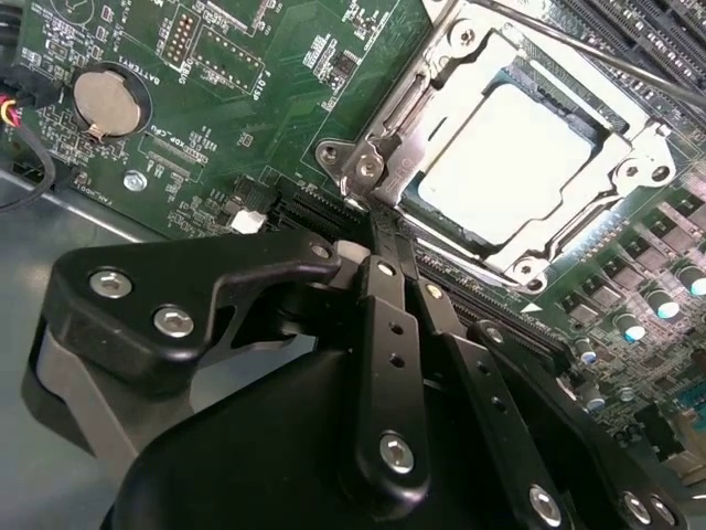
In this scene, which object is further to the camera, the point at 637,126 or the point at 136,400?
the point at 637,126

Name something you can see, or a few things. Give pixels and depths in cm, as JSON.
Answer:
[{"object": "green motherboard", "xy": [255, 99], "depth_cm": 13.6}, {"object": "cpu cover", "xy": [441, 83], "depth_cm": 12.6}]

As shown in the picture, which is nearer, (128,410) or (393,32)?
(128,410)

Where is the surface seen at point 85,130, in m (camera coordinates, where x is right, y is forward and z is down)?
(-0.085, 0.139, -0.042)

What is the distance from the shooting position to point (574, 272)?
6.56 inches

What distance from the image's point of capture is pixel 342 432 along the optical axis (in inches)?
2.67

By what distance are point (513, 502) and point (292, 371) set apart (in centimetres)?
4.0

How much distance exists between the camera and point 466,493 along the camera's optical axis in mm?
69

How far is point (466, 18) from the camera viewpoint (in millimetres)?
116

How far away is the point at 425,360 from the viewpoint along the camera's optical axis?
10.4cm

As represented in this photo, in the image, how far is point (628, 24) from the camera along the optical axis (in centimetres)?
11.8

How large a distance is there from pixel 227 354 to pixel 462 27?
0.103 m

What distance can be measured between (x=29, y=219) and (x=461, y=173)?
14.1 centimetres

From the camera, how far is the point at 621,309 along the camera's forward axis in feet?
0.577

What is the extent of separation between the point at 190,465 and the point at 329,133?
11.0cm

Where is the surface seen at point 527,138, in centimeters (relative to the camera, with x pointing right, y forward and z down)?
(5.3, 13.1, -3.7)

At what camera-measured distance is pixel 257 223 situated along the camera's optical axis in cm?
14.2

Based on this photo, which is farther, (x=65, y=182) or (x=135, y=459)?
(x=65, y=182)
